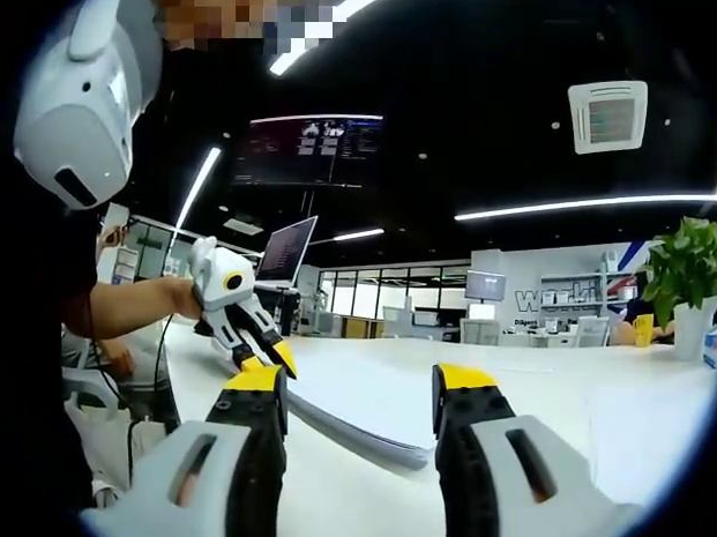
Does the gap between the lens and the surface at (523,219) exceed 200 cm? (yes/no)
Yes
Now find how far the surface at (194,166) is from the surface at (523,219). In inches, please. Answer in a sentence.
The distance from the surface at (523,219) to the surface at (194,166) is 231.1 in.
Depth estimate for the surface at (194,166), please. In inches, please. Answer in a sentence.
Relative to the camera, the surface at (194,166) sits at a depth of 118.4 in.
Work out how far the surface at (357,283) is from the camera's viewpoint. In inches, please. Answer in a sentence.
The depth of the surface at (357,283) is 228.3 in.
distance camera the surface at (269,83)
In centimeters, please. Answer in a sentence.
The z-distance from the camera to the surface at (269,83) is 170.9 cm.
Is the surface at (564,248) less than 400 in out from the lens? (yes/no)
Yes
